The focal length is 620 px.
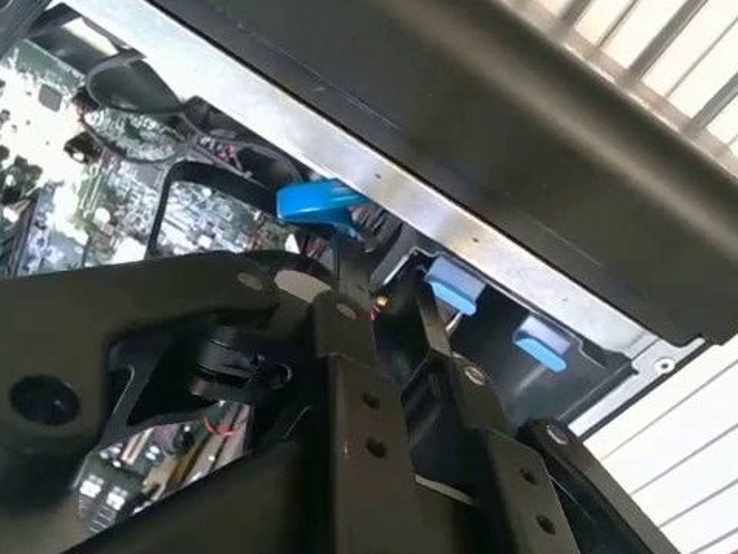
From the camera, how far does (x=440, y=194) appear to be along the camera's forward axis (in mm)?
145

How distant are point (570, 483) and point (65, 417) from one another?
0.084 metres

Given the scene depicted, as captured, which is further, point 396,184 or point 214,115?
point 214,115

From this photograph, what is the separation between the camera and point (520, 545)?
79 millimetres

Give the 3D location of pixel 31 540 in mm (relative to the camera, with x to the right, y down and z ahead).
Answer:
(-37, 29, 64)

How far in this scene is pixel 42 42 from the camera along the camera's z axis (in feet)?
1.001

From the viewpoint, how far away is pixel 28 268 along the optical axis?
37.2 centimetres

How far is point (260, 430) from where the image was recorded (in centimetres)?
10.8

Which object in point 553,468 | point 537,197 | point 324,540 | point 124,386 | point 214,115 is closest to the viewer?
point 324,540

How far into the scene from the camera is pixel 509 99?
13.3 cm

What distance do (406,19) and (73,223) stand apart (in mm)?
284

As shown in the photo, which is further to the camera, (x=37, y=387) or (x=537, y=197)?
(x=537, y=197)

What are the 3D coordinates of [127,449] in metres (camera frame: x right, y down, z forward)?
(-0.175, 0.125, 0.435)

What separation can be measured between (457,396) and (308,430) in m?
0.038

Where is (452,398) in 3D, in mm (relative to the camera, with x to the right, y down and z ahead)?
(16, 24, 119)

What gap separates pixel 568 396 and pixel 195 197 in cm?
22.1

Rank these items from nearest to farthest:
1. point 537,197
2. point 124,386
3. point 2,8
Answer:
point 124,386
point 537,197
point 2,8

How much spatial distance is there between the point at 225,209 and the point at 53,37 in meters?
0.118

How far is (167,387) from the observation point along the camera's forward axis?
0.334 feet

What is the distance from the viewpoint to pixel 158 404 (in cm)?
9.9

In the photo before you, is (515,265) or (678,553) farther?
(515,265)

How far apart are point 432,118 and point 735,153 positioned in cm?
22.6

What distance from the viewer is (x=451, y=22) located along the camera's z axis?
130mm
